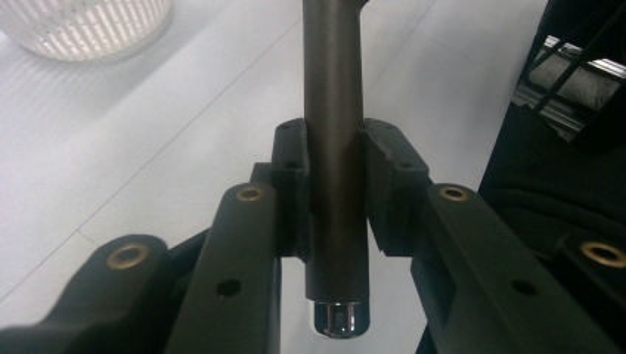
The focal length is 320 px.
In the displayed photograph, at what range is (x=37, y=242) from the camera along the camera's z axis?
0.178 m

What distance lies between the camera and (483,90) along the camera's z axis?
28.0 cm

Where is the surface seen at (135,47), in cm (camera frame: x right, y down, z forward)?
(-14.0, -10.2, 25.1)

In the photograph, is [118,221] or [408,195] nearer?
[408,195]

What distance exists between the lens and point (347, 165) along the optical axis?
10.4 centimetres

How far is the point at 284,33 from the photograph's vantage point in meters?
0.279

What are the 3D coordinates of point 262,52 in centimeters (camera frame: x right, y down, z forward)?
(-4.1, -10.3, 26.6)

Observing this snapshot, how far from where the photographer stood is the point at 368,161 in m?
0.103

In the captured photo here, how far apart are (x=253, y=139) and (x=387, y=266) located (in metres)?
0.123

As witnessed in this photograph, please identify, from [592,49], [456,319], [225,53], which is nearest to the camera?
[456,319]

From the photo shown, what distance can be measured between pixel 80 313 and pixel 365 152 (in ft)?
0.275

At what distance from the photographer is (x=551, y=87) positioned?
103.0 cm

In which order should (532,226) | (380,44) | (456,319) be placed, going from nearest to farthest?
(456,319)
(532,226)
(380,44)

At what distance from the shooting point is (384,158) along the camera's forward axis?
0.090 metres

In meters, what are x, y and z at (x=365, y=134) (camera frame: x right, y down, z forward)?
(0.018, -0.014, 0.106)

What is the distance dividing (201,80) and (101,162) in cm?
9.2

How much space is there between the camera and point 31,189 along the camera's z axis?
0.628 feet

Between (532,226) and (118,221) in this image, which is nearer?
(118,221)

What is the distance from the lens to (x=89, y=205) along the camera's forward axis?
0.191 m

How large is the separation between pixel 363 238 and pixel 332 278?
1.6 centimetres

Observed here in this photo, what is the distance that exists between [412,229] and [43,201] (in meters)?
0.214

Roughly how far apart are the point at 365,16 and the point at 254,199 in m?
0.284

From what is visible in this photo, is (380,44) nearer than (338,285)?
No
